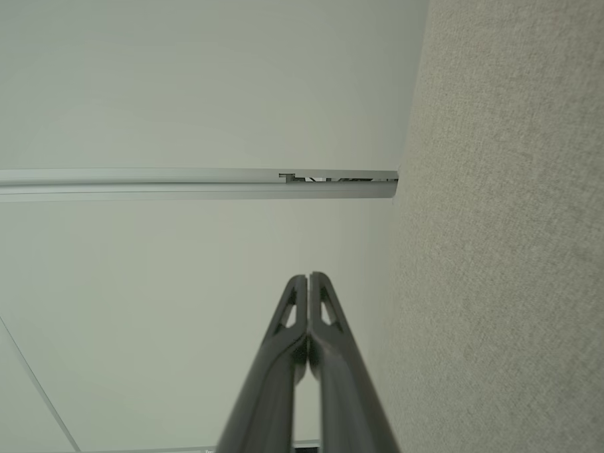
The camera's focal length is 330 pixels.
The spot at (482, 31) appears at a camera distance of 25 cm.
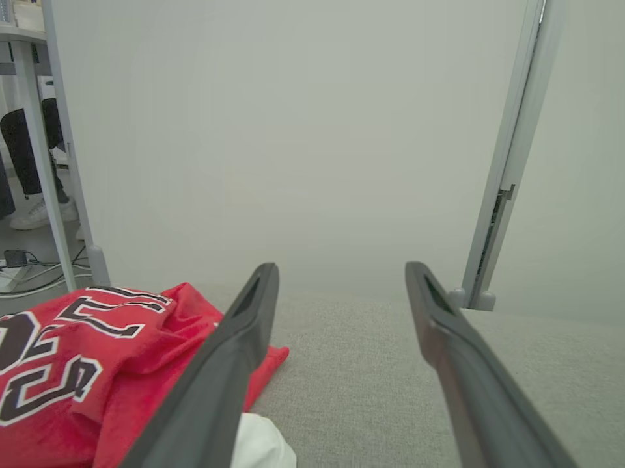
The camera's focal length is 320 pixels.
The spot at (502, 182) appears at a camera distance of 66 cm.
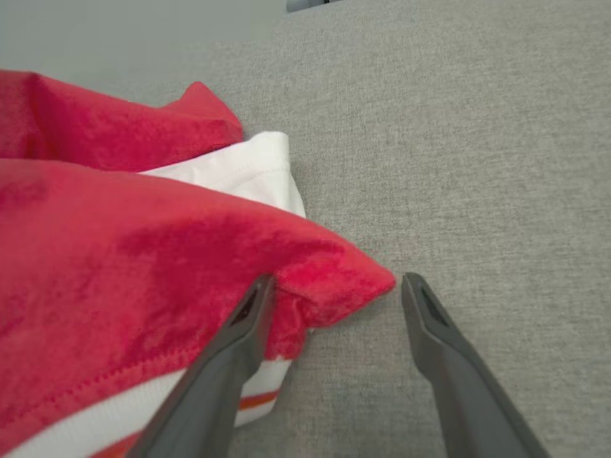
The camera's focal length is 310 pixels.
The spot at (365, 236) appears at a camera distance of 13 cm.
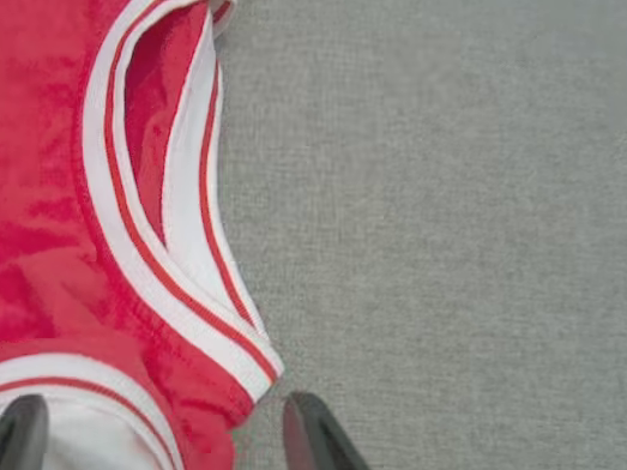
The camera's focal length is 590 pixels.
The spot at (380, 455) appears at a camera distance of 19 cm.
